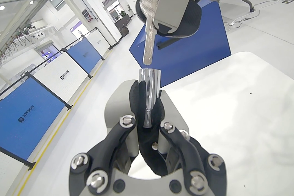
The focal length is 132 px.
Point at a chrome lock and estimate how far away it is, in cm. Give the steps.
Pixel: (150, 83)
Endpoints: (147, 128), (150, 68)
Apparent size = sqrt((150 - 147)^2 + (128 - 68)^2) = 60 px
Real size ≈ 5.0 cm
Depth = focal length * real size / apparent size = 132 * 5.0 / 60 = 11.0 cm
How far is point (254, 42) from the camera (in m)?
1.420
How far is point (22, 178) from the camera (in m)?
2.022
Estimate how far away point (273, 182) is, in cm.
21.6
